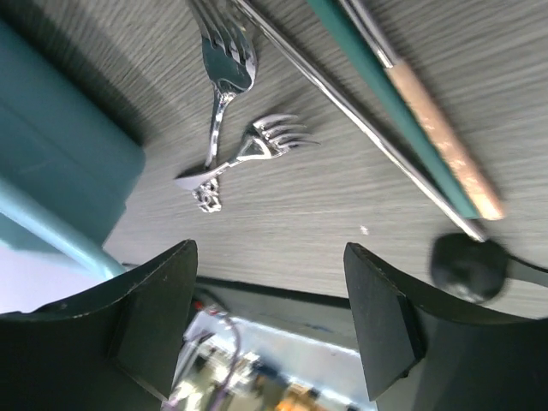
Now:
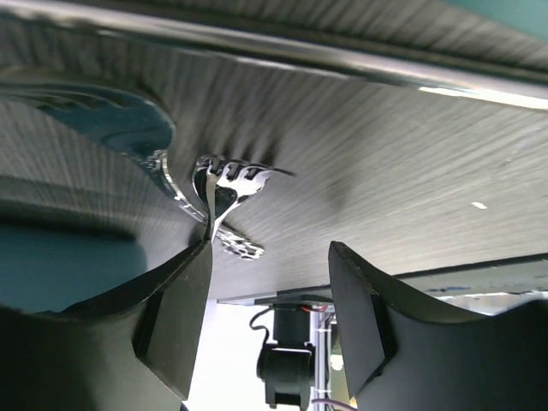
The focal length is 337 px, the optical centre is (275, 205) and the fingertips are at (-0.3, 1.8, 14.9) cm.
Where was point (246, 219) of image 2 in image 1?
[231, 171]
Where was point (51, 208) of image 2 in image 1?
[115, 90]
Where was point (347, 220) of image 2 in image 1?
[289, 205]
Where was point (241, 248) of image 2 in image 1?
[208, 196]
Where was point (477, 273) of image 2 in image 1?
[342, 314]
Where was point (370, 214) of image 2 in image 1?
[305, 206]
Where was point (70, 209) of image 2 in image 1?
[128, 97]
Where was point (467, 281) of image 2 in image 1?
[334, 322]
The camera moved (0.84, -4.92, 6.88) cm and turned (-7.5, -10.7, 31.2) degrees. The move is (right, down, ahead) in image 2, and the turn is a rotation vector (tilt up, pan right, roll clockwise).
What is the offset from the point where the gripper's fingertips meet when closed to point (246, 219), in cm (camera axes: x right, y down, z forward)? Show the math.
Same point in image 1: (231, 171)
Lens distortion: small
Corrected for the turn = (231, 171) rotated by (7.5, 10.7, -31.2) degrees = (268, 140)
Disparity in y = 140 − 219 = -79 px
Pixels from centre = 140 − 205 = -65 px
Depth = (focal length × move down − pixels from centre × move ahead) ÷ disparity = (337 × (-4.92) − (-65) × 6.88) ÷ (-79) = (-1658.04 − (-447.2)) ÷ (-79) = -1210.84 ÷ (-79) = 15.3 cm
Right of the camera = (x − centre x) × depth ÷ focal length = (246 − 275) × 15.3 ÷ 337 = -1.3 cm
Down from the camera = (y − centre y) × depth ÷ focal length = (219 − 205) × 15.3 ÷ 337 = 0.6 cm
Offset = (right, down, depth) − fingertips = (-1.3, 0.6, 15.3) − (-0.3, 1.8, 14.9) = (-1.0, -1.2, 0.4) cm
Between the fingers? maybe
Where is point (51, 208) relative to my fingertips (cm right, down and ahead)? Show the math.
Same point in image 1: (115, 90)
Lens distortion: small
Corrected for the turn = (115, 90) rotated by (7.5, 10.7, -31.2) degrees = (135, 133)
Disparity in x = 135 − 51 = 84 px
Pixels from centre = 135 − 275 = -140 px
Depth = (focal length × move right − pixels from centre × move ahead) ÷ disparity = (337 × 0.84 − (-140) × 6.88) ÷ 84 = (283.08 − (-963.2)) ÷ 84 = 1246.28 ÷ 84 = 14.8 cm
Right of the camera = (x − centre x) × depth ÷ focal length = (51 − 275) × 14.8 ÷ 337 = -9.8 cm
Down from the camera = (y − centre y) × depth ÷ focal length = (208 − 205) × 14.8 ÷ 337 = 0.1 cm
Offset = (right, down, depth) − fingertips = (-9.8, 0.1, 14.8) − (-0.3, 1.8, 14.9) = (-9.5, -1.7, -0.1) cm
Between the fingers? no
